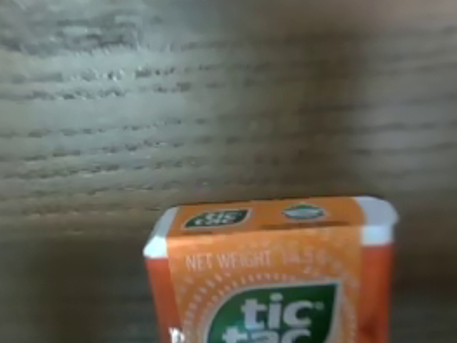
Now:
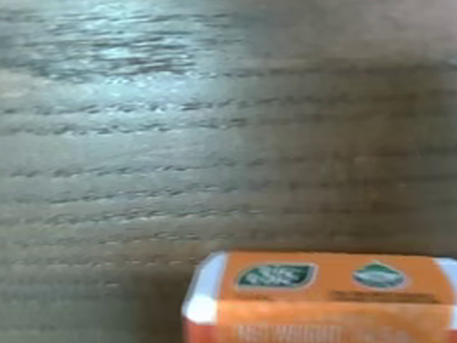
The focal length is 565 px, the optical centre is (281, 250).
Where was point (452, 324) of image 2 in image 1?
[362, 241]
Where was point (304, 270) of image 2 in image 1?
[242, 213]
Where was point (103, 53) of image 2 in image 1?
[66, 30]
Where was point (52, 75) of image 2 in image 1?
[24, 50]
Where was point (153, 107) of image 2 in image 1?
[110, 75]
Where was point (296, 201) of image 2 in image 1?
[233, 154]
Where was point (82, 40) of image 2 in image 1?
[48, 20]
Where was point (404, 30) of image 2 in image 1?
[314, 7]
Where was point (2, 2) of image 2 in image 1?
out of view
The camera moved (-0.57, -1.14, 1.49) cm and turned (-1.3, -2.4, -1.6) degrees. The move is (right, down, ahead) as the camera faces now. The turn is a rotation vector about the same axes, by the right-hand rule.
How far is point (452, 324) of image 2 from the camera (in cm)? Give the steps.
Match in image 1: (362, 241)
Lens distortion: small
With the camera's turn undone = (362, 241) rotated by (1.3, 2.4, 1.6) degrees = (387, 231)
Disparity in y = 231 − 324 = -93 px
Pixels from centre = 231 − 250 = -19 px
Depth = (focal length × move down − pixels from centre × move ahead) ÷ disparity = (565 × (-1.14) − (-19) × 1.49) ÷ (-93) = (-644.1 − (-28.31)) ÷ (-93) = -615.79 ÷ (-93) = 6.6 cm
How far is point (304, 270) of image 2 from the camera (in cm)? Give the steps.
Match in image 1: (242, 213)
Lens distortion: small
With the camera's turn undone = (242, 213) rotated by (1.3, 2.4, 1.6) degrees = (267, 199)
Disparity in y = 199 − 270 = -71 px
Pixels from centre = 199 − 250 = -51 px
Depth = (focal length × move down − pixels from centre × move ahead) ÷ disparity = (565 × (-1.14) − (-51) × 1.49) ÷ (-71) = (-644.1 − (-75.99)) ÷ (-71) = -568.11 ÷ (-71) = 8.0 cm
